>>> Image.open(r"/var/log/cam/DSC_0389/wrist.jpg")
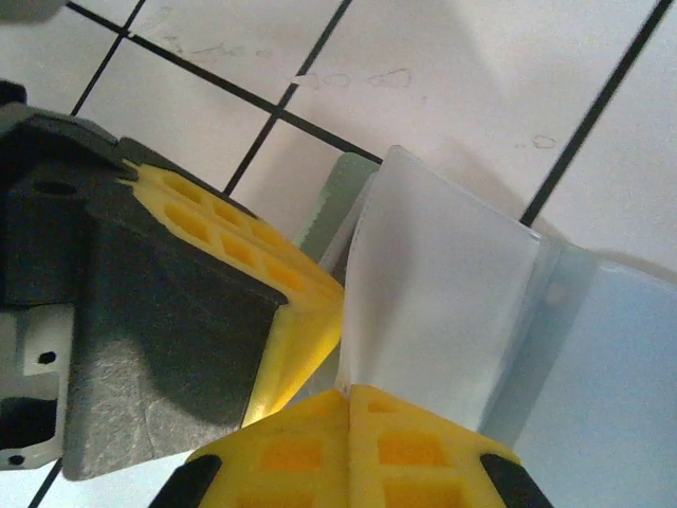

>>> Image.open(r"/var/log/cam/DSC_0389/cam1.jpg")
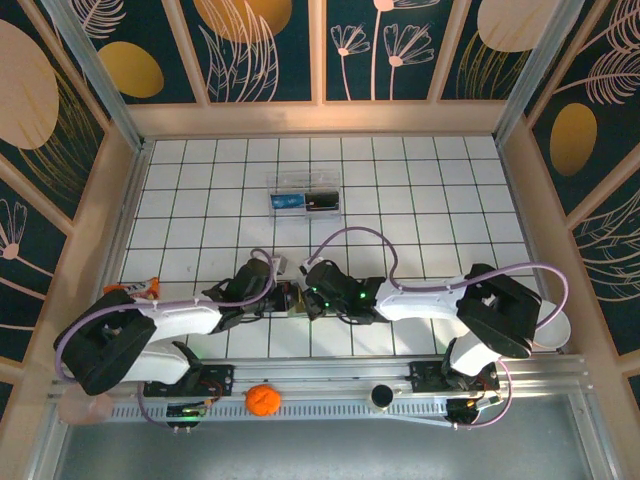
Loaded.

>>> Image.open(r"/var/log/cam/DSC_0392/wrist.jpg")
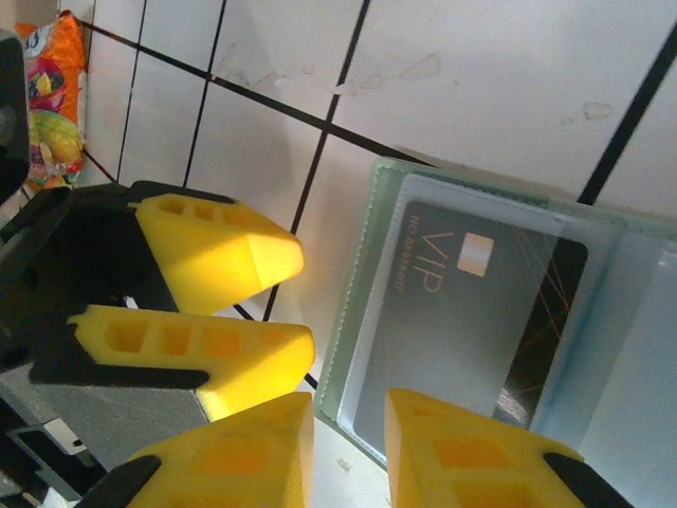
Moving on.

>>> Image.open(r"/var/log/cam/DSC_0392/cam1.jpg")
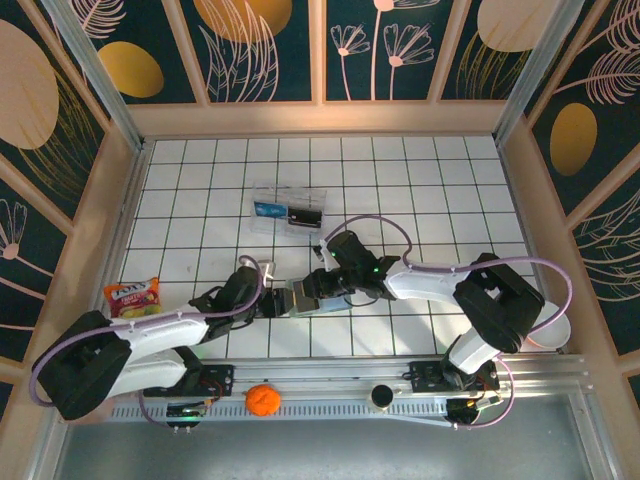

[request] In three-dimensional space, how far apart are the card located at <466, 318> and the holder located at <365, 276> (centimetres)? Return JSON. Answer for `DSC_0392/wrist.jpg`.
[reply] {"answer_cm": 4}
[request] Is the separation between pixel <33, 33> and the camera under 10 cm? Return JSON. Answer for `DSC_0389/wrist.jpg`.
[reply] {"answer": false}
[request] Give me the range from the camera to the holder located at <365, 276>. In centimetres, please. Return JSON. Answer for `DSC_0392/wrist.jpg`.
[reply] {"answer_cm": 15}
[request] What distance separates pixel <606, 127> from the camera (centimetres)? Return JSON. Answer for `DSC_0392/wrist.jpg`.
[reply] {"answer_cm": 10}
